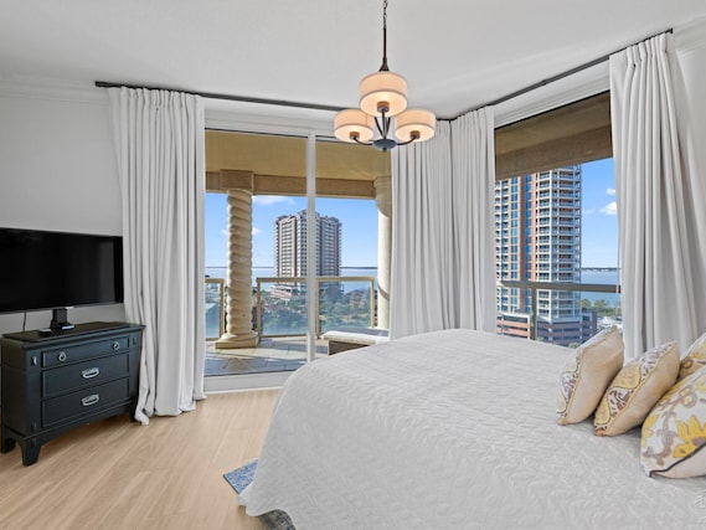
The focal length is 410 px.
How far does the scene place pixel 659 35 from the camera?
8.04 feet

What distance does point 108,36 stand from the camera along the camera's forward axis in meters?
2.59

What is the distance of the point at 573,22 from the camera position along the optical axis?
2.41 metres

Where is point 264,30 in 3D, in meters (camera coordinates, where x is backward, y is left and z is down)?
(-2.52, 0.54, -1.44)

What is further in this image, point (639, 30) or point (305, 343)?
point (305, 343)

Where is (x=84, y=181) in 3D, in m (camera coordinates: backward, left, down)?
(-3.34, 2.14, -0.66)

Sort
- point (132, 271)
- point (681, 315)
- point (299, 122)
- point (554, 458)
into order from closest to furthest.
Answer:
1. point (554, 458)
2. point (681, 315)
3. point (132, 271)
4. point (299, 122)

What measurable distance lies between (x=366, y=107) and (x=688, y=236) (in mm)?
2104

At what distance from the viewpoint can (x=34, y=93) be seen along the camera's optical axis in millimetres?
3235

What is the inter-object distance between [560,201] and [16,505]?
166 inches

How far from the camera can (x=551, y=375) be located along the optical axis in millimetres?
1665

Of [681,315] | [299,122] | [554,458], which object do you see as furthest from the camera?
[299,122]

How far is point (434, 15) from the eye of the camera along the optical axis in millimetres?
2332

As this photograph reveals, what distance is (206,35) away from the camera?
258 cm

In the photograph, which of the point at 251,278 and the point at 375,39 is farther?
the point at 251,278

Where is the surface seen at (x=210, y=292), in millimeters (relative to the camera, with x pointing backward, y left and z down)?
(-3833, 1319, 254)

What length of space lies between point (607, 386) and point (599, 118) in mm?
2888

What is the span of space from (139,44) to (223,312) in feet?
7.51

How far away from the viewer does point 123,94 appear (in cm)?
322

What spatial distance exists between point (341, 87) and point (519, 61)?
4.45 feet

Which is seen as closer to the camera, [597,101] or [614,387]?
[614,387]

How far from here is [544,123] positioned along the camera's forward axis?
12.0 feet

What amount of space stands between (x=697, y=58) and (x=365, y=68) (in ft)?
7.00
